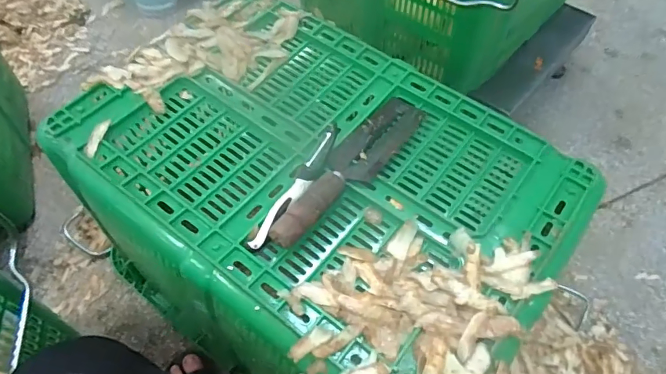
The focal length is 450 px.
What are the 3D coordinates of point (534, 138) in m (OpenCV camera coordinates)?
(0.235, -0.056, 0.525)

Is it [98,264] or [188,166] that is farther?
[98,264]

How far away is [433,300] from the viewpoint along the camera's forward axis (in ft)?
1.415

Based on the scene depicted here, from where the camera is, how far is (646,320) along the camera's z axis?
2.551ft

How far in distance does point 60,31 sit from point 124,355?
3.481ft

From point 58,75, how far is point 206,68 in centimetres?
66.6

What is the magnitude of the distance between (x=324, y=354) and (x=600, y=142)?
86.0 centimetres

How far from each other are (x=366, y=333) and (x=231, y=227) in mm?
179

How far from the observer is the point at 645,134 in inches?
38.62

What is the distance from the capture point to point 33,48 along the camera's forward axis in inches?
42.42

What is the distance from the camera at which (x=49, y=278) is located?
821 millimetres

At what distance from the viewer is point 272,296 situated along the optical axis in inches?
17.31

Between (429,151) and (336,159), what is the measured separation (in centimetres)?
11.3

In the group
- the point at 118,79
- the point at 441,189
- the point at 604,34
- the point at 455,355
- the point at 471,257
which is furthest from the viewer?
the point at 604,34

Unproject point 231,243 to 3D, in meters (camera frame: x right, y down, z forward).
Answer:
(-0.105, 0.059, 0.468)

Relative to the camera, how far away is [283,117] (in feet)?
1.842

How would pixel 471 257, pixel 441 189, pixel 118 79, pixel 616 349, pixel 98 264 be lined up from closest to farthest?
pixel 471 257, pixel 441 189, pixel 118 79, pixel 616 349, pixel 98 264

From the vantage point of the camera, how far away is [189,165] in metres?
0.528

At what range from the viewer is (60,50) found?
1.115 m

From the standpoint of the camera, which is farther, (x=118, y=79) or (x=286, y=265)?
(x=118, y=79)

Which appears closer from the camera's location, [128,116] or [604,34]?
[128,116]

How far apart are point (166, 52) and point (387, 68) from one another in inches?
11.19

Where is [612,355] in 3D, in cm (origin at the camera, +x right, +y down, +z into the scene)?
(47.1, 28.3, 73.8)
